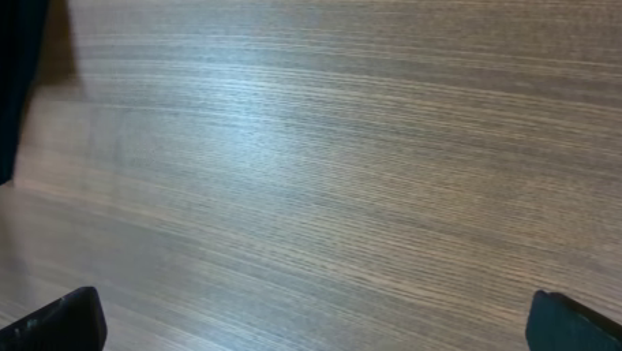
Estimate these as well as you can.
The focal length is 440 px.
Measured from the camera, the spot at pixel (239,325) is 36.7 cm away.
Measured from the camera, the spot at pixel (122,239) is 42.1 cm away.
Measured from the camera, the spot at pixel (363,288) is 32.3 cm away.
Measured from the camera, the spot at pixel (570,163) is 26.7 cm away.
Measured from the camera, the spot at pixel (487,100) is 28.7 cm away.
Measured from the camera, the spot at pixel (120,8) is 42.4 cm away.
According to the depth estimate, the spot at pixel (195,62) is 38.6 cm from the camera.
